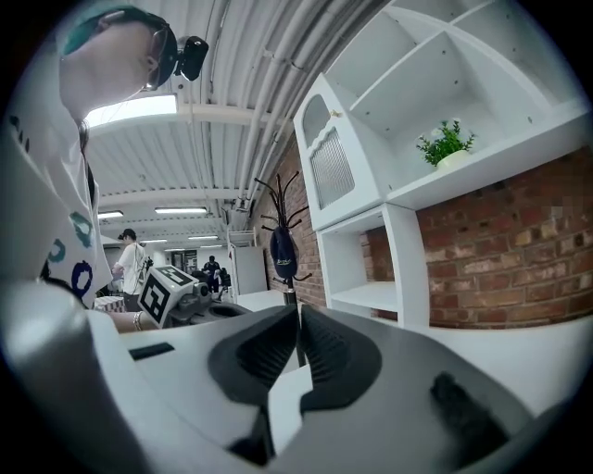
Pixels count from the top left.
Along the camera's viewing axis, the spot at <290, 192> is 152 centimetres out.
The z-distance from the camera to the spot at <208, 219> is 373 centimetres.
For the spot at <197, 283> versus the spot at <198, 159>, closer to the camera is the spot at <197, 283>.
